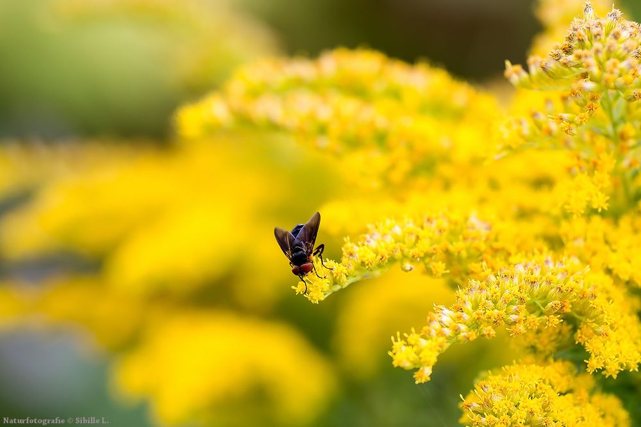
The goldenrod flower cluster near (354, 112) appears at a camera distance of 0.168 metres.
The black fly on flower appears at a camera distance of 0.146 metres.
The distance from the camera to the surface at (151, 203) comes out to 0.222 metres.
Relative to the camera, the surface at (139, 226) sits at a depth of 0.222 metres.
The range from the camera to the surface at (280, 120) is 0.170 metres.
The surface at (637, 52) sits 0.130 metres from the camera.
